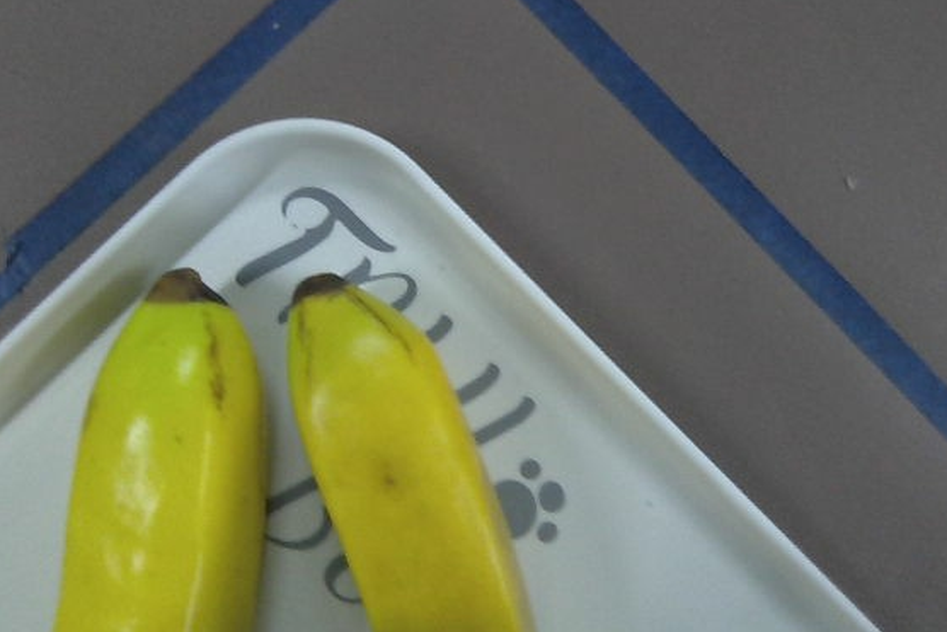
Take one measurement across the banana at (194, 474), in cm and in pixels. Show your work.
Real span ≈ 3.6 cm
Endpoints: (77, 460), (267, 483)
Span in the image = √((267 − 77)² + (483 − 460)²) = 191 px
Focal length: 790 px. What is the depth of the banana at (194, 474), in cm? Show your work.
Distance = focal length × real span / span in the image = 790 × 3.6 / 191 = 14.9 cm
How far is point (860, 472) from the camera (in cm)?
19.9
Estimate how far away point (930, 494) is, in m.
0.201
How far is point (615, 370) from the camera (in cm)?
18.3
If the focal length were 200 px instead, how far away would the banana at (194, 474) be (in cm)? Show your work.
Distance = focal length × real span / span in the image = 200 × 3.6 / 191 = 3.8 cm
